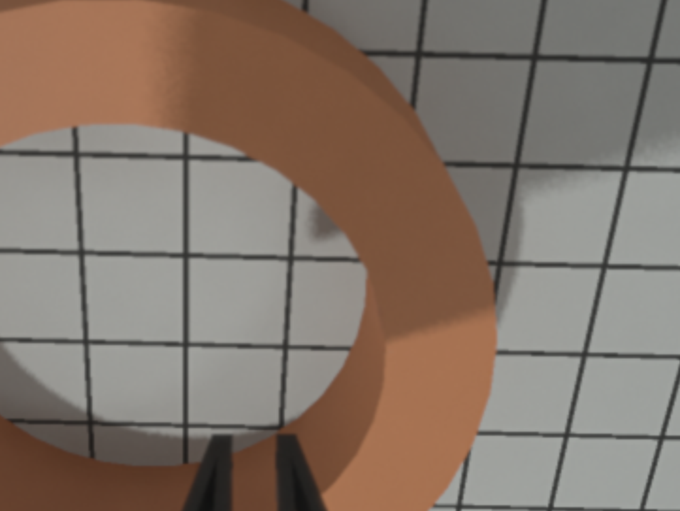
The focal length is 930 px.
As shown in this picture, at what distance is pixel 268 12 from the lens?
0.125m

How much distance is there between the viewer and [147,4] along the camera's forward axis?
112mm

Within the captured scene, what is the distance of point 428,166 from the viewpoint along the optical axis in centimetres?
12.5

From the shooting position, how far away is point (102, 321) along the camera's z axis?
15.9 cm

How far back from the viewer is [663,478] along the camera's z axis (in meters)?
0.185

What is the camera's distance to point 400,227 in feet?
0.423

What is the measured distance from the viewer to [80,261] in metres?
0.153

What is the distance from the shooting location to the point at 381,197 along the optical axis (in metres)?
0.127
